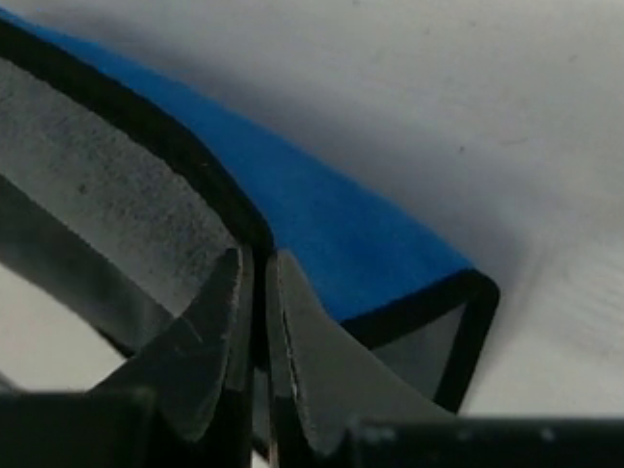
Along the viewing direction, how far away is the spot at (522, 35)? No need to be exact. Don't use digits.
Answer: Twenty-four centimetres
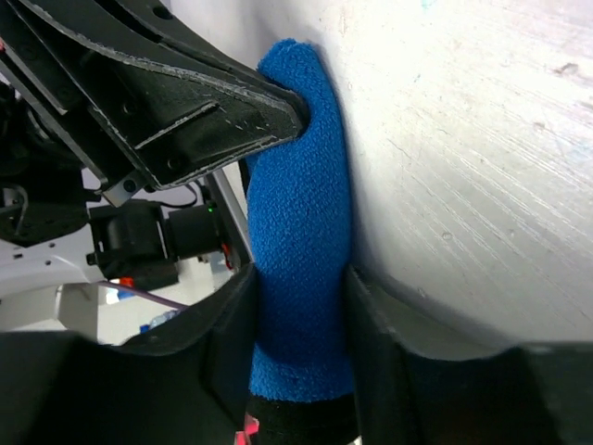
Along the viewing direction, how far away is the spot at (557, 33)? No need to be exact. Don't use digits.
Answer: Six centimetres
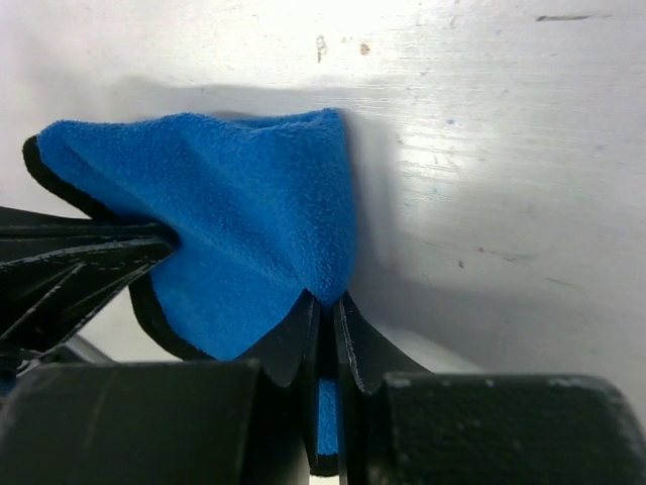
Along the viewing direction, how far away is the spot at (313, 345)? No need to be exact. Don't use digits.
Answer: Nine centimetres
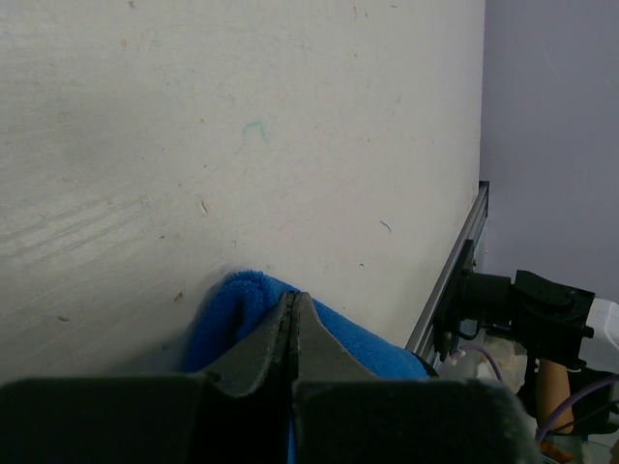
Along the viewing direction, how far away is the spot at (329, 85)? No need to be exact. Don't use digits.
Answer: Eighteen centimetres
